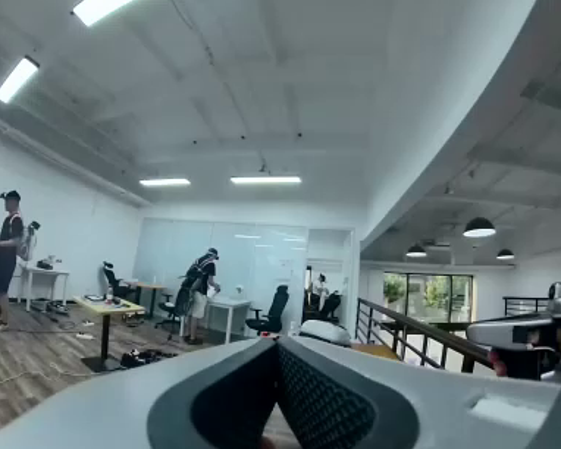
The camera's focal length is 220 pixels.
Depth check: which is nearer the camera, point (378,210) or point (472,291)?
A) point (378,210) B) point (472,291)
A
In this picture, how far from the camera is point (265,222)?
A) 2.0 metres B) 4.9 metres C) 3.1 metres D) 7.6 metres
B
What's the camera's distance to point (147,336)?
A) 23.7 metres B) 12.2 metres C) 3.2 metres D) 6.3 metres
C
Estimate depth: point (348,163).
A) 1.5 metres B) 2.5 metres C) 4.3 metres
C
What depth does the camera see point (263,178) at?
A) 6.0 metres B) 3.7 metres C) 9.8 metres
B
